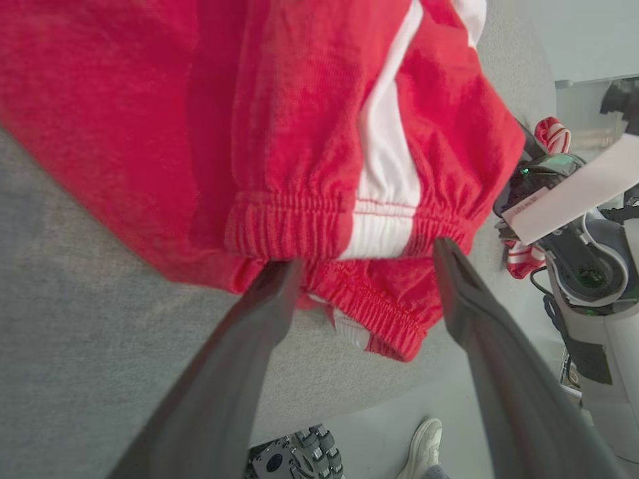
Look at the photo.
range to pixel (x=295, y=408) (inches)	8.0
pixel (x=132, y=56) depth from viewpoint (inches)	4.3
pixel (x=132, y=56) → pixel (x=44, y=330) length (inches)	3.8
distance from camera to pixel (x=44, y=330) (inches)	4.6
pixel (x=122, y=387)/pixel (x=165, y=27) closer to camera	pixel (x=165, y=27)
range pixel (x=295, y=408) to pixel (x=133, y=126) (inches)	6.9
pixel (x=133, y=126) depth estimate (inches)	4.4
